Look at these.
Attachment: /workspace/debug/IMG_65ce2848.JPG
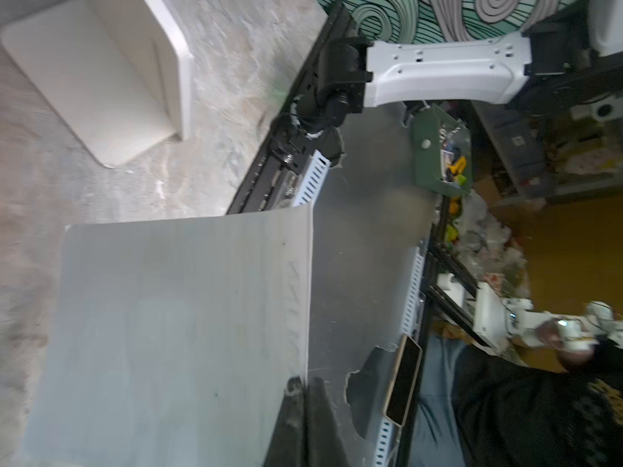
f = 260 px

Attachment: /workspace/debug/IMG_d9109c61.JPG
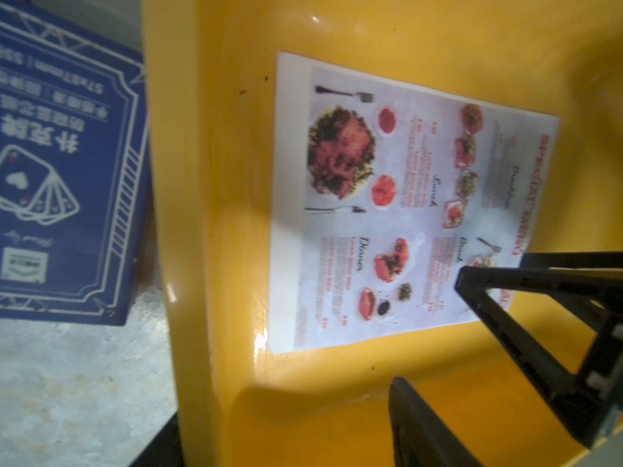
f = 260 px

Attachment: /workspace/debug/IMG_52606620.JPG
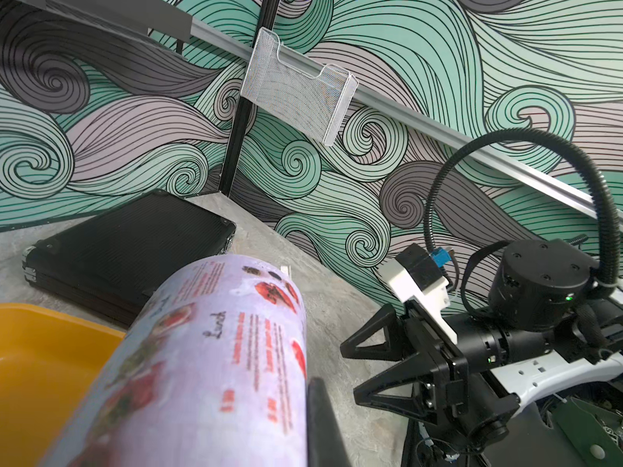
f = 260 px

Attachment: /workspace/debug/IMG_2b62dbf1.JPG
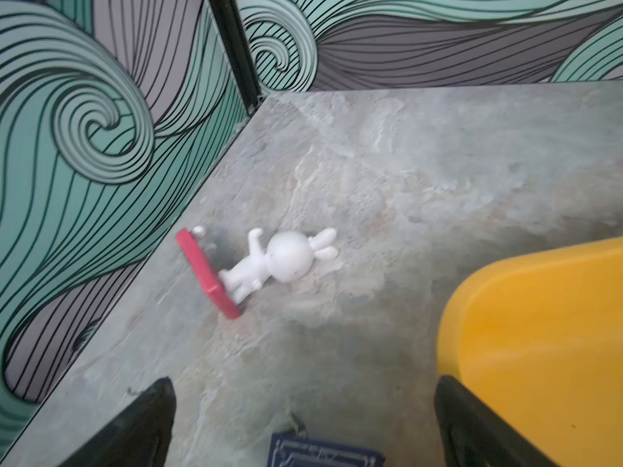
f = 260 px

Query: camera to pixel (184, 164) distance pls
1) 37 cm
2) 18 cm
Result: 1) 37 cm
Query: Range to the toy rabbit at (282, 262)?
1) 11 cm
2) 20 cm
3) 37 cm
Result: 2) 20 cm
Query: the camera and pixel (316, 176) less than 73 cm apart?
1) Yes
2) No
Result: 1) Yes
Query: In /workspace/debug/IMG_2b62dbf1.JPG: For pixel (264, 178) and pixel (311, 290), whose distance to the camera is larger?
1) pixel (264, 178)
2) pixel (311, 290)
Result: 1) pixel (264, 178)
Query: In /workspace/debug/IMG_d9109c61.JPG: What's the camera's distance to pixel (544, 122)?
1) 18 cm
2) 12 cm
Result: 1) 18 cm
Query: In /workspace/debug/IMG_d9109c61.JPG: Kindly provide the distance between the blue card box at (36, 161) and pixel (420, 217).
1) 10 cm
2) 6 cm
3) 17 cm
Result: 3) 17 cm
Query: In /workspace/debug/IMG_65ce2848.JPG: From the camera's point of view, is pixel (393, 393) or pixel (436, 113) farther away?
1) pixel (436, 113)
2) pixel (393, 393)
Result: 1) pixel (436, 113)
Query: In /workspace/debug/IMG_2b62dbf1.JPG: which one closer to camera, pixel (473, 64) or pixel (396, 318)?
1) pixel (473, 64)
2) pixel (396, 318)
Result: 2) pixel (396, 318)
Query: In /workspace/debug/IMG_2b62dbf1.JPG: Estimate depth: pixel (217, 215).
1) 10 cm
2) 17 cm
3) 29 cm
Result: 3) 29 cm
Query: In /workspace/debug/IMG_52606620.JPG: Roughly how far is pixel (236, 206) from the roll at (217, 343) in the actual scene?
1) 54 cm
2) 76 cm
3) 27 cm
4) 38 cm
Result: 2) 76 cm
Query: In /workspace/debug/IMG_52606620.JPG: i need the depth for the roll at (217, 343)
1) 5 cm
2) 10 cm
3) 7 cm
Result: 3) 7 cm
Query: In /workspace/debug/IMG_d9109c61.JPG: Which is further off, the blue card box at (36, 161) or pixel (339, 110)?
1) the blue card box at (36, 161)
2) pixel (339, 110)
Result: 2) pixel (339, 110)
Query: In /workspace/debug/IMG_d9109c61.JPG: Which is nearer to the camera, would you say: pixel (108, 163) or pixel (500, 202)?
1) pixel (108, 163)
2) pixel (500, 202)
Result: 1) pixel (108, 163)
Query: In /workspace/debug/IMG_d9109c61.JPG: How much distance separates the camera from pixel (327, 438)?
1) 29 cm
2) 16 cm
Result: 2) 16 cm
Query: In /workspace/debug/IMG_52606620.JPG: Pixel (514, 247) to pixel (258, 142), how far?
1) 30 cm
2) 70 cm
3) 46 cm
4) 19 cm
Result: 2) 70 cm
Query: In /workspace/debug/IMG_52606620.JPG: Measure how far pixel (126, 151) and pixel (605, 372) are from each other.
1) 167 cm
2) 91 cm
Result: 2) 91 cm
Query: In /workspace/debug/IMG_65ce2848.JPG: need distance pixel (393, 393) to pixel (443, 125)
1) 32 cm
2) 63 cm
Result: 2) 63 cm
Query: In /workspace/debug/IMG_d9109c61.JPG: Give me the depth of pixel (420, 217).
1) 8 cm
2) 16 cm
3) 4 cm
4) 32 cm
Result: 2) 16 cm
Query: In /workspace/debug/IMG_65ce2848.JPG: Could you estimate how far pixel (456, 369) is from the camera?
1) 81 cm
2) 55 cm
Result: 1) 81 cm
